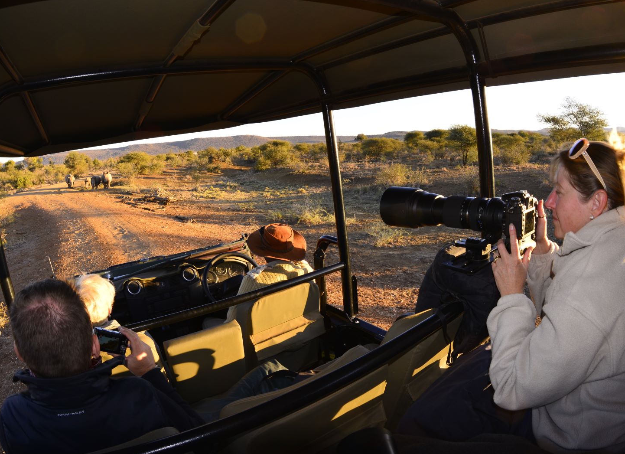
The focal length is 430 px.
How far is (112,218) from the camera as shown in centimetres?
1489

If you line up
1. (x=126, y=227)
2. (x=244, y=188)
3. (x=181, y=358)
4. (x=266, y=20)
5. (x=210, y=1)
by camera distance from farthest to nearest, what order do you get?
(x=244, y=188)
(x=126, y=227)
(x=181, y=358)
(x=266, y=20)
(x=210, y=1)

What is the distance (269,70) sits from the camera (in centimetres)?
236

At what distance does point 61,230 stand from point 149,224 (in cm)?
248

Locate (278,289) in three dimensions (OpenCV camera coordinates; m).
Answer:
(-0.19, 0.35, 2.44)

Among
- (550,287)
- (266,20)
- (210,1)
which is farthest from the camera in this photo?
(266,20)

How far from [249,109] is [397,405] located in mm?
2571

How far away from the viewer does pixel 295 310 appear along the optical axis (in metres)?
2.87

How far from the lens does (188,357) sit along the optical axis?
2262mm

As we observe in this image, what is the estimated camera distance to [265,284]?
274 cm

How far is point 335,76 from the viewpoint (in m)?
2.83

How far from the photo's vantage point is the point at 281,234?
307 cm

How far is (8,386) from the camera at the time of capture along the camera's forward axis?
5.03m

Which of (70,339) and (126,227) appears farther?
(126,227)

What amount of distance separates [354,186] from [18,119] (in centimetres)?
1685

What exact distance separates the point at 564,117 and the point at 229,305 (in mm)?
19857

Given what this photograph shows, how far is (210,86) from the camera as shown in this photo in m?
2.73

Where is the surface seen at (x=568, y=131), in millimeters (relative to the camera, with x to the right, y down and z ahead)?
(10656, -3970, 17674)

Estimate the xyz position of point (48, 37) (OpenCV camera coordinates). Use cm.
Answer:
(-99, -71, 166)

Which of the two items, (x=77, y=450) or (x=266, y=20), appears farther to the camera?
(x=266, y=20)

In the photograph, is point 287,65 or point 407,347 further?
point 287,65

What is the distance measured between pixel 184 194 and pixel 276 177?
667cm

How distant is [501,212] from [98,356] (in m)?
1.50
